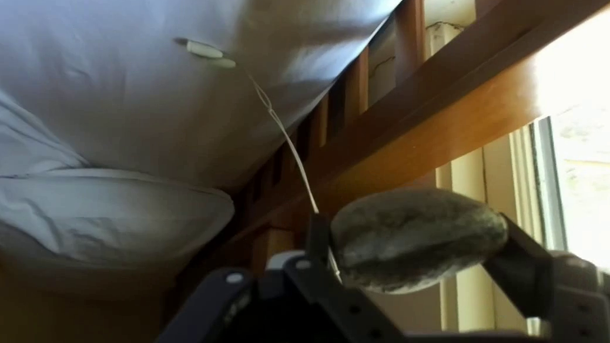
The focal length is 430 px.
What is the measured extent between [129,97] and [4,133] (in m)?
0.243

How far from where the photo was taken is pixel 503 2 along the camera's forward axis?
0.850 ft

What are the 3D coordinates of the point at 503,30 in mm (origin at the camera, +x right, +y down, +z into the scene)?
(117, -83, 248)

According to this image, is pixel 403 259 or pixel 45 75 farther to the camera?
pixel 45 75

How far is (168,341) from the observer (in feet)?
0.300

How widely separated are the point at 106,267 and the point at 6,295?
22.04 inches

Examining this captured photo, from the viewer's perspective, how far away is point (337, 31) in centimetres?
37.8

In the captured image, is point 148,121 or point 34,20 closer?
point 34,20

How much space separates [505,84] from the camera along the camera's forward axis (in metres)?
0.234

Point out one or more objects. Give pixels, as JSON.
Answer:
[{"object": "thin blind cord", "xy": [296, 156]}]

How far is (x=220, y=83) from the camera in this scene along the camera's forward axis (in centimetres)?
46.1

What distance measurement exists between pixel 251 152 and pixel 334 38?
0.944ft

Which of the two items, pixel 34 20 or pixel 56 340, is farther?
pixel 56 340

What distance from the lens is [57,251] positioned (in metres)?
0.719

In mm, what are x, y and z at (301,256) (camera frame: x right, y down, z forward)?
(-1, 25, 124)

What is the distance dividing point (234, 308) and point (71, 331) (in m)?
1.294

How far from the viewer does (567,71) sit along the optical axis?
21.7cm

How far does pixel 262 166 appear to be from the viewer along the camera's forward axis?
28.09 inches
